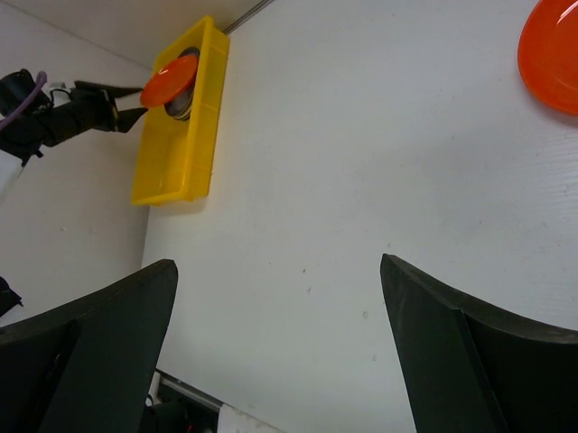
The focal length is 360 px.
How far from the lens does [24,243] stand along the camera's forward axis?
71.9cm

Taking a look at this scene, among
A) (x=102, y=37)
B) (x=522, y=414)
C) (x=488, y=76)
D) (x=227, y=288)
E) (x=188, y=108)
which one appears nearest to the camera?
(x=522, y=414)

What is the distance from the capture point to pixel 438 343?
0.092m

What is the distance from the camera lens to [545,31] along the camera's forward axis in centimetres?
31.0

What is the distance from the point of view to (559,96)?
0.962ft

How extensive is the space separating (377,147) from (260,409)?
0.381 meters

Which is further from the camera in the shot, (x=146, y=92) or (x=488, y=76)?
(x=146, y=92)

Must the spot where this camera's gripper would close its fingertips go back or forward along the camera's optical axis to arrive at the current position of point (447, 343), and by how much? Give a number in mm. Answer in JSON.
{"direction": "back", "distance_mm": 62}

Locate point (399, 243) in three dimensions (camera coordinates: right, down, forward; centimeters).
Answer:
(11.7, 2.6, 38.4)

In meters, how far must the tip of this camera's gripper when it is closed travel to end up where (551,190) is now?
0.269

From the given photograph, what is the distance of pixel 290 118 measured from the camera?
55.0 cm

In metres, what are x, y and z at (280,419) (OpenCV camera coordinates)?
(-0.013, 0.258, 0.457)

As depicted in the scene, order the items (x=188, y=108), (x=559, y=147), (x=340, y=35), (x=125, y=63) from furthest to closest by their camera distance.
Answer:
(x=125, y=63) → (x=188, y=108) → (x=340, y=35) → (x=559, y=147)

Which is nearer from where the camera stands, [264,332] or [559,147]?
[559,147]

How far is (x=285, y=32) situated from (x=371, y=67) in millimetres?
220

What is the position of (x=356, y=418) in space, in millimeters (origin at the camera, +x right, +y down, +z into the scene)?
(71, 215, 383)

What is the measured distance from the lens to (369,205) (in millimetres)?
420

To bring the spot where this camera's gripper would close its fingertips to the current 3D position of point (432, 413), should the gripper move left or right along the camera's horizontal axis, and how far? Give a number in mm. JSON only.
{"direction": "right", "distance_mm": 44}

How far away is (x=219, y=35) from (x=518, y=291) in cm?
68.0

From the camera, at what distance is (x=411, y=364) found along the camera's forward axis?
0.374ft

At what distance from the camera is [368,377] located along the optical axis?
1.252 feet

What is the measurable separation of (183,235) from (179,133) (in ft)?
0.836

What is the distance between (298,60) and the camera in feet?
1.842

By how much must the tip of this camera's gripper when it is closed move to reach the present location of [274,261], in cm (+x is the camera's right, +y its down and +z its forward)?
(-1.9, 4.2, 36.9)

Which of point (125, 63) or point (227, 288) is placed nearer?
point (227, 288)

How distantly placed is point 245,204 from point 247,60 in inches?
11.20

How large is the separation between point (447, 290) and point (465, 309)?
0.054 ft
